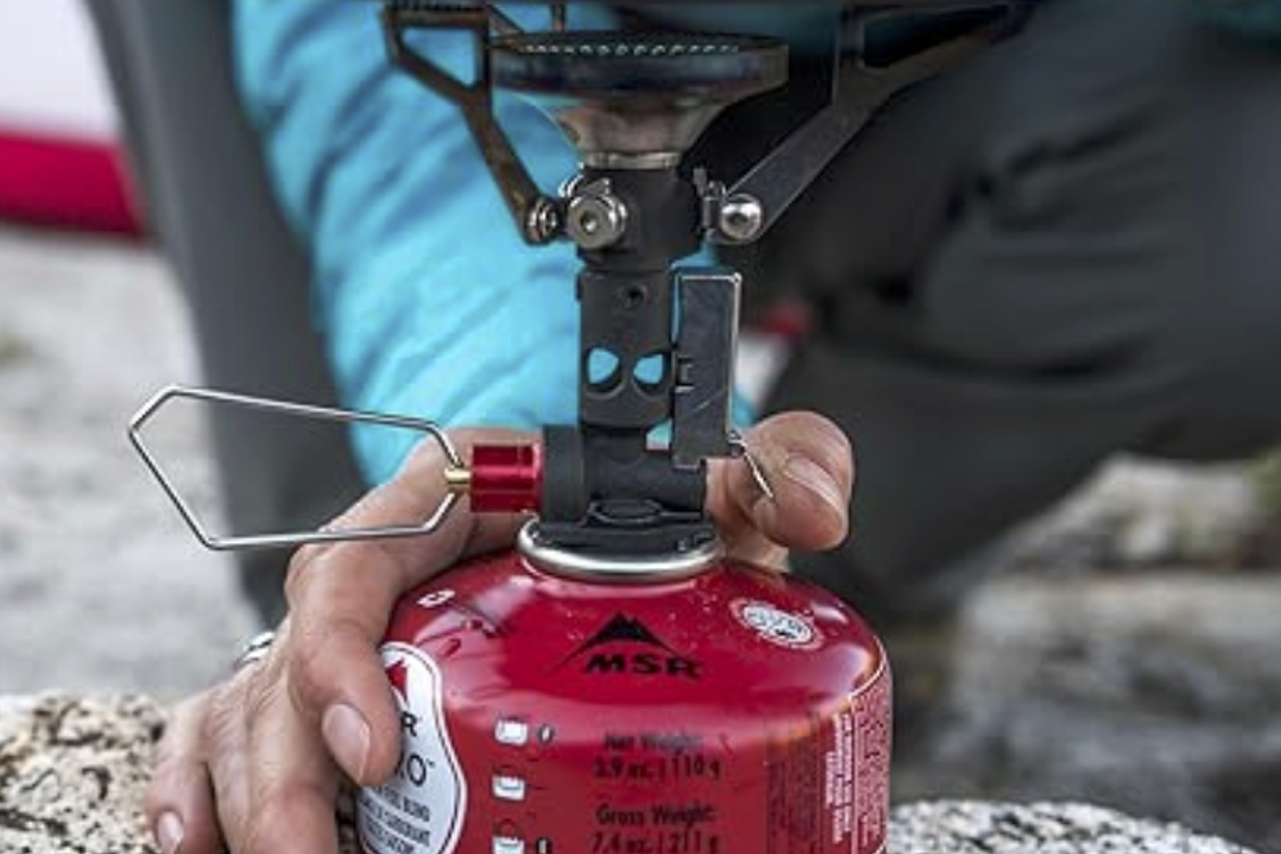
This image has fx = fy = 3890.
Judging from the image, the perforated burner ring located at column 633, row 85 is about 4.8 centimeters long.
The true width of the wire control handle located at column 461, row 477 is 2.2 centimeters.
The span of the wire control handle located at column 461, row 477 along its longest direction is 7.0 centimeters.
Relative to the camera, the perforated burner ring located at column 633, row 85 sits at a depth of 64.7 centimeters.
